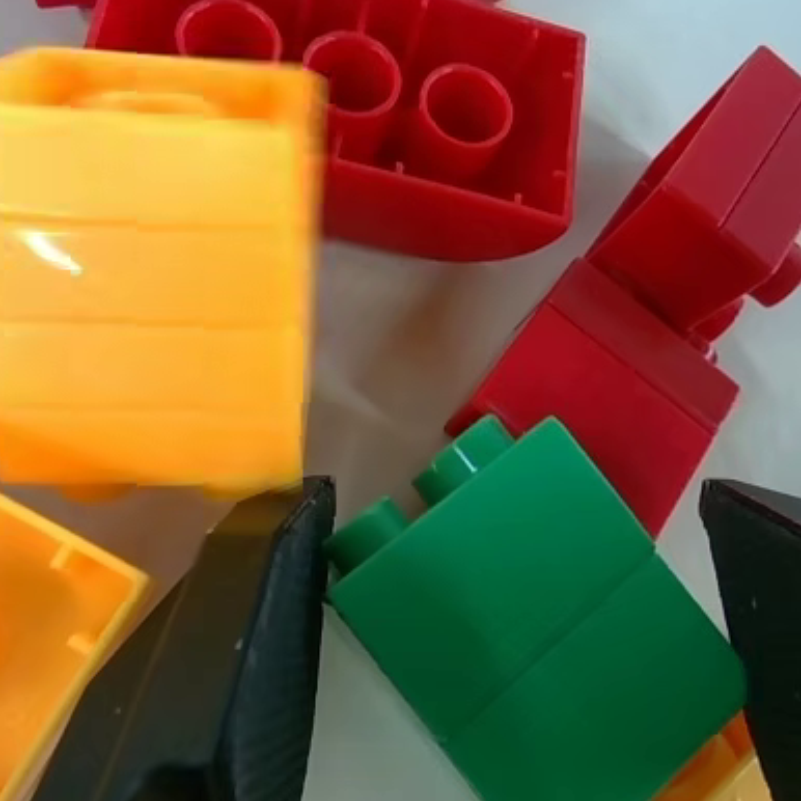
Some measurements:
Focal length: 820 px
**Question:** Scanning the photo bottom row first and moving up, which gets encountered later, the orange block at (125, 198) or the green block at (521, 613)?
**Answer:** the orange block

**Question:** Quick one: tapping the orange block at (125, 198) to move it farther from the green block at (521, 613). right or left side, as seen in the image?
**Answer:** right

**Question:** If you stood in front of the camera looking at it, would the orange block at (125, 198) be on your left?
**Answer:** no

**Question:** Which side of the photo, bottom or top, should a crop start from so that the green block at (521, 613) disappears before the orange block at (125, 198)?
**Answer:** bottom

